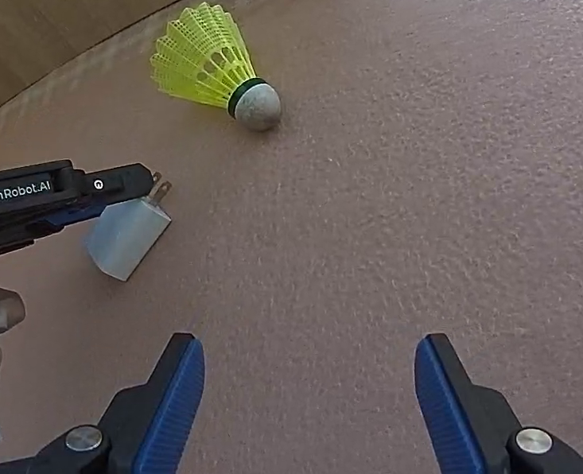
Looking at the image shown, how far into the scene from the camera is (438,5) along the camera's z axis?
240 mm

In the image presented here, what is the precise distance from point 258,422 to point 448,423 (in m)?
0.138

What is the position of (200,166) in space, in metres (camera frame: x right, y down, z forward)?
(-0.054, -0.041, 0.284)

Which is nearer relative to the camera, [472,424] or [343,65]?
[472,424]

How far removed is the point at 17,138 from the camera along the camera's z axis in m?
0.443

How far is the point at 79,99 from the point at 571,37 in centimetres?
38.5

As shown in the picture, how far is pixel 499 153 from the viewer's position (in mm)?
196

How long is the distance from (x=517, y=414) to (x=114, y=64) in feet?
1.291

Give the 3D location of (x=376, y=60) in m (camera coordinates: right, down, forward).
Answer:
(0.045, -0.094, 0.248)

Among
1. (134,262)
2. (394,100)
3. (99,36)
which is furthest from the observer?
(99,36)

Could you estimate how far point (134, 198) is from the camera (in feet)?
0.848

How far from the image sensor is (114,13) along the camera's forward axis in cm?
39.4

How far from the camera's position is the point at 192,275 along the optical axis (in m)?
0.256

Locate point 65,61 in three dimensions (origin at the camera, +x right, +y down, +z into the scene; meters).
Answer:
(-0.236, -0.179, 0.447)

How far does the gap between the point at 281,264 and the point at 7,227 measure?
0.419 ft

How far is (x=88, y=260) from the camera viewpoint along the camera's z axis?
30.6 centimetres

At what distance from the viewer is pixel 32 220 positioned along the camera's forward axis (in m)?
0.198

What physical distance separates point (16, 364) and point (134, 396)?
11.29 inches

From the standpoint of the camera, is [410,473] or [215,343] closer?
[410,473]

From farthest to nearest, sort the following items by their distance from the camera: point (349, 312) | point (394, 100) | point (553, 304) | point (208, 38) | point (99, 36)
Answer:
point (99, 36) → point (208, 38) → point (394, 100) → point (349, 312) → point (553, 304)

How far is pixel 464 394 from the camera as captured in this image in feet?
0.288

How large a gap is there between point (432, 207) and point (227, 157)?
4.90 inches
